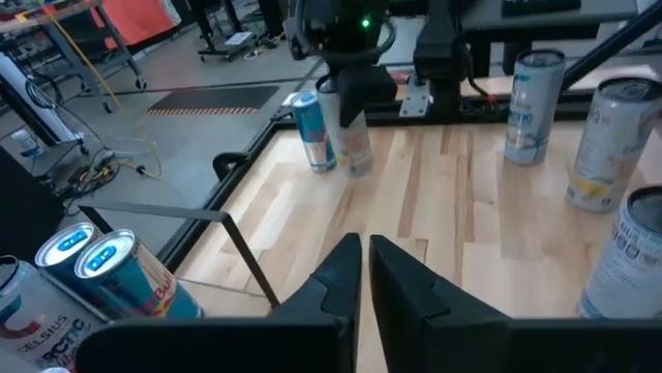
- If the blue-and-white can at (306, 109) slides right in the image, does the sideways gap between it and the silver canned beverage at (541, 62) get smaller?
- yes
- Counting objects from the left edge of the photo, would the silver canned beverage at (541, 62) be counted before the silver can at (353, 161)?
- no
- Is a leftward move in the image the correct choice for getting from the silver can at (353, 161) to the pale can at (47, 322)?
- yes
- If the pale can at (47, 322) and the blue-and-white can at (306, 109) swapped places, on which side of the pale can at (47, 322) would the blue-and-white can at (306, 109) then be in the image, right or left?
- left
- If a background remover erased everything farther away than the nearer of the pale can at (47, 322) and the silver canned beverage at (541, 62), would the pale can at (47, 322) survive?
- yes
